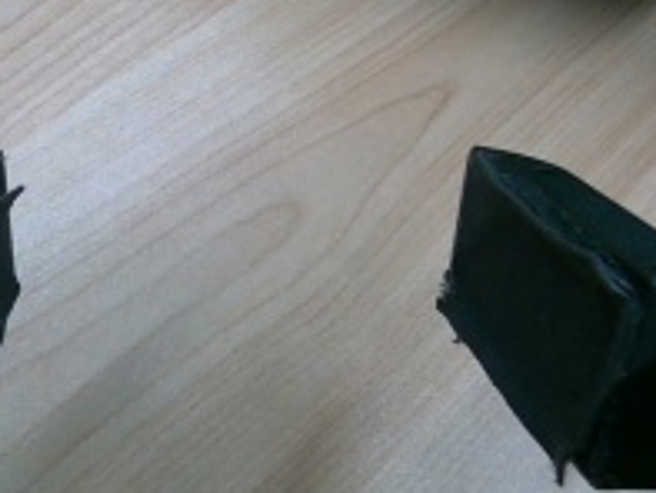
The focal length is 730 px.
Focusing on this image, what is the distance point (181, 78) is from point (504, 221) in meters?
0.087

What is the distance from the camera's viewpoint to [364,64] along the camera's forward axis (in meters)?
0.168

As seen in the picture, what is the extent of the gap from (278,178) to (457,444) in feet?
0.195

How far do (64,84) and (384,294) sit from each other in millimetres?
79

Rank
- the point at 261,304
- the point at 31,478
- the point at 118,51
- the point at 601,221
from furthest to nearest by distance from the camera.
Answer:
the point at 118,51
the point at 261,304
the point at 31,478
the point at 601,221

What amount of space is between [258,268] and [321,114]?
4.0 cm

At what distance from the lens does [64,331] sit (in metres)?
0.122

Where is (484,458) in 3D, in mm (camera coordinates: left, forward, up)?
(-25, 130, -35)

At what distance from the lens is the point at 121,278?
0.424ft

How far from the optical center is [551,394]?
8.7 centimetres

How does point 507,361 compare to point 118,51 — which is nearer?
point 507,361

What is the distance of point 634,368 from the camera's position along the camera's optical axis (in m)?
0.078

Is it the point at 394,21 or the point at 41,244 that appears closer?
the point at 41,244

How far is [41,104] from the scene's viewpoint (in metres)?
0.143

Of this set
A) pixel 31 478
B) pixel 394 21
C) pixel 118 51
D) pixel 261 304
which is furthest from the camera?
pixel 394 21

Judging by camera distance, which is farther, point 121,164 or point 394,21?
point 394,21

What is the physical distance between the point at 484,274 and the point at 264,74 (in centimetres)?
8.1

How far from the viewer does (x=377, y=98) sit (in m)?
0.163

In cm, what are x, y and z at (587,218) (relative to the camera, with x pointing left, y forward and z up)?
(-2.8, 8.7, 0.3)

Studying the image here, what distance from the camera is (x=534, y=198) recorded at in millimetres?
92

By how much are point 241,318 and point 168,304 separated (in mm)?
13

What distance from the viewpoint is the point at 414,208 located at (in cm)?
15.1

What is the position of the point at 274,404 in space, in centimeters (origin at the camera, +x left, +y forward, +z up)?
(1.0, 12.5, -2.7)
